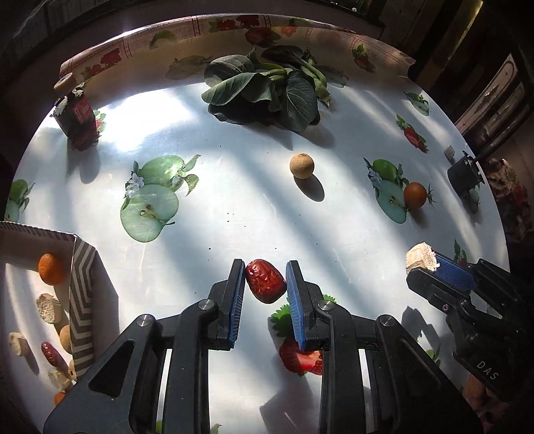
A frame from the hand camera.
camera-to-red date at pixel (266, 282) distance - 11 cm.
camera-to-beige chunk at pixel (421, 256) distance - 11 cm.
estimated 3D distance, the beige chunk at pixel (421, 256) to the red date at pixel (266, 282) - 11 cm.
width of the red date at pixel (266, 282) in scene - 3 cm.
